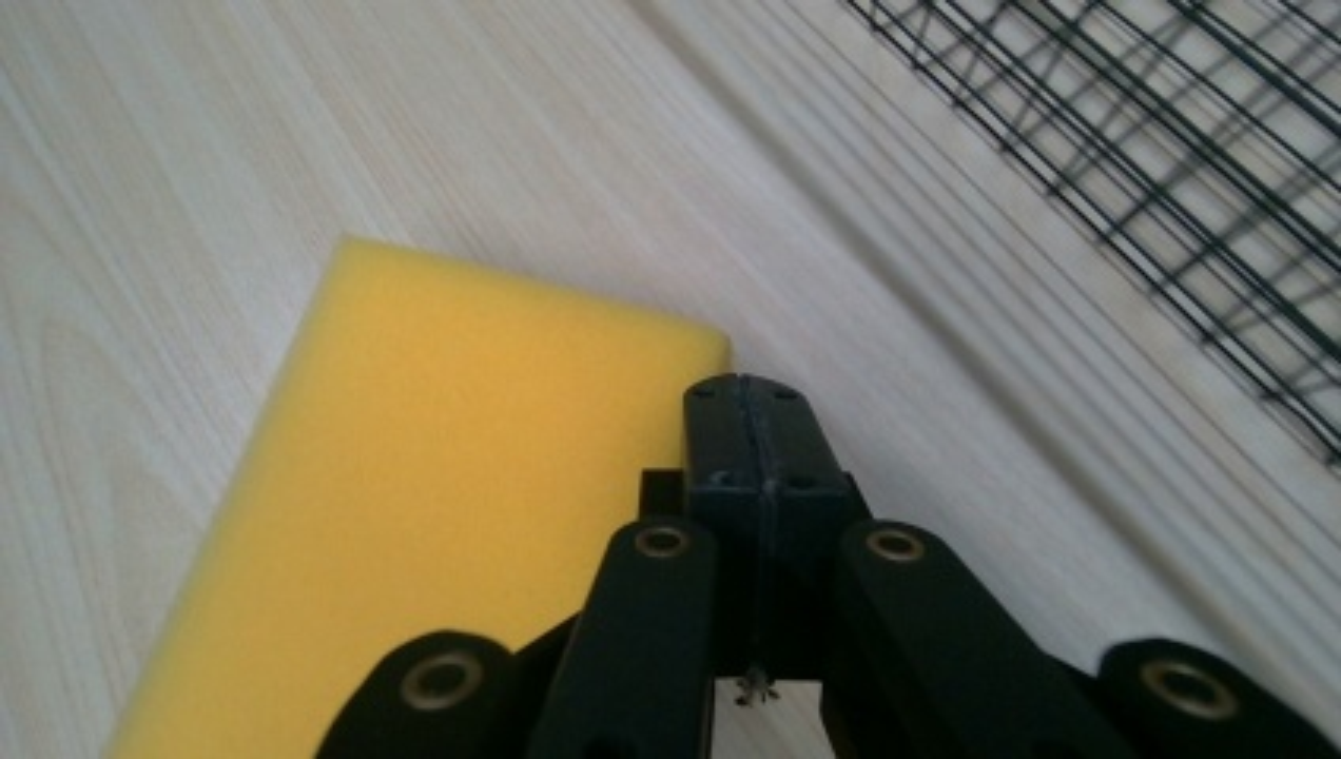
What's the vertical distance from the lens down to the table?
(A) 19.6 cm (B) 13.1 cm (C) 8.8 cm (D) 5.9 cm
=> (B)
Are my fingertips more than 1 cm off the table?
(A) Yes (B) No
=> (A)
